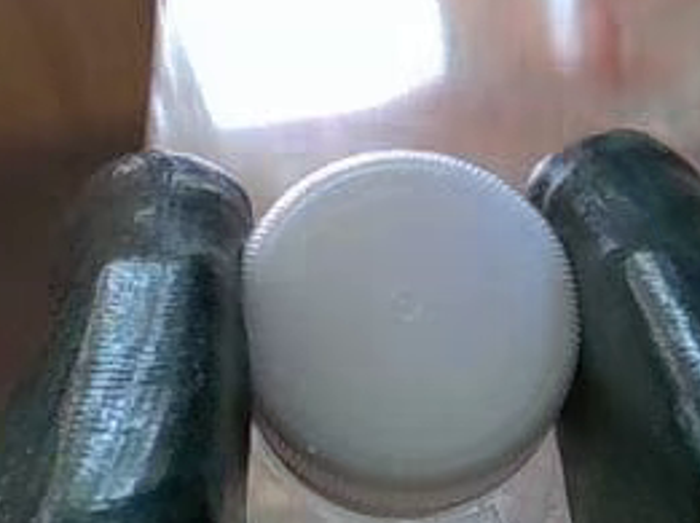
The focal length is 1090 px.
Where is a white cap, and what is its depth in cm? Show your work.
Location: (409, 288)
Edges: (410, 154), (410, 513)
Size in pixels = 513 - 154 = 359 px
Real size ≈ 2.8 cm
Depth = focal length * real size / size in pixels = 1090 * 2.8 / 359 = 8.5 cm
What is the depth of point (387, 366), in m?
0.08
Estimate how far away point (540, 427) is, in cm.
8.1
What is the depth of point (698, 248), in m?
0.08
